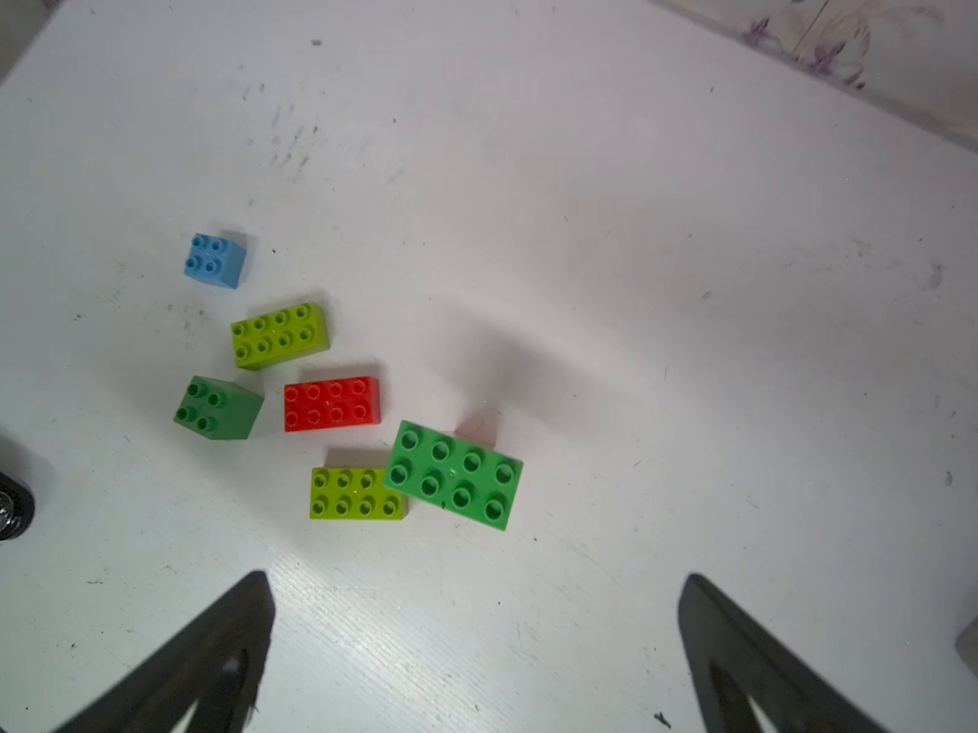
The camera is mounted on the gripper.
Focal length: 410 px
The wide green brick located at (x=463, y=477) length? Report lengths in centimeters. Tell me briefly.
close to 6.3 centimetres
